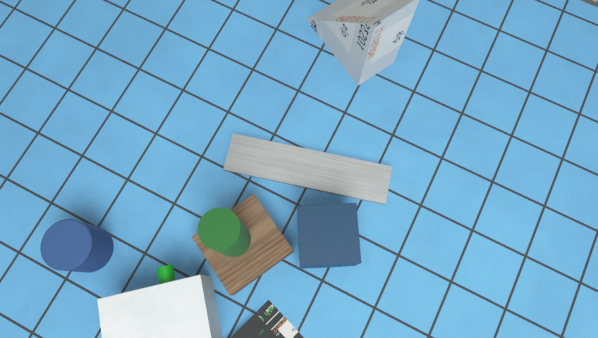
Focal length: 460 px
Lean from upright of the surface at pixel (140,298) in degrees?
90
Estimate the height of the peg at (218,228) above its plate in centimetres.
6.8
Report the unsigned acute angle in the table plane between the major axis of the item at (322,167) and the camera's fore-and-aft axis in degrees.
77
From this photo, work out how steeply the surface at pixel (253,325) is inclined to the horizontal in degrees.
8
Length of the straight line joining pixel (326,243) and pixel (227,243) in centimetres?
8.1
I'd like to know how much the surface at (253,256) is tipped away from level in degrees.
0
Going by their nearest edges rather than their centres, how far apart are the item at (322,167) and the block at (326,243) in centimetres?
1.3
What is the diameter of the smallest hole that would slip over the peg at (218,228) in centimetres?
2.8
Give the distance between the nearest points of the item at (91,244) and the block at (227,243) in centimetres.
7.1
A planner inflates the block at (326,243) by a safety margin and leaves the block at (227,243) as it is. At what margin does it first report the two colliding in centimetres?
0.4
